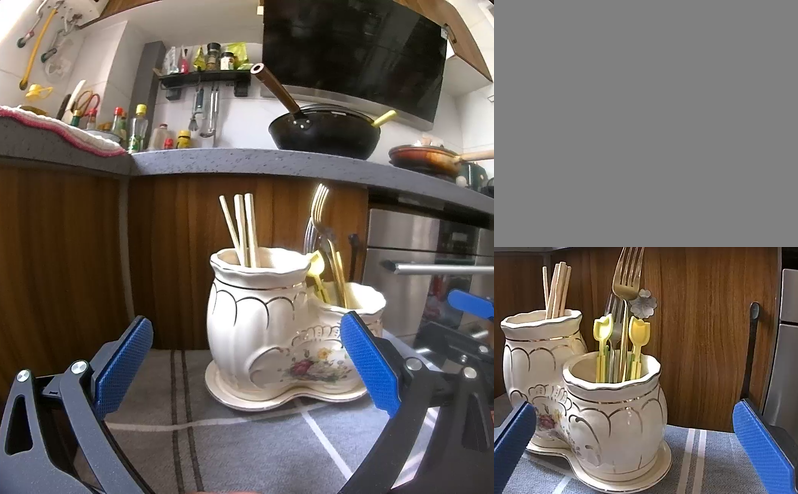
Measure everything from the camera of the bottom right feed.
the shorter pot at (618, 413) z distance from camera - 7 in
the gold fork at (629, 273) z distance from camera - 9 in
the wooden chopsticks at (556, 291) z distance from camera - 10 in
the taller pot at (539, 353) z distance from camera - 8 in
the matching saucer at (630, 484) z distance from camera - 8 in
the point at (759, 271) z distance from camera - 12 in
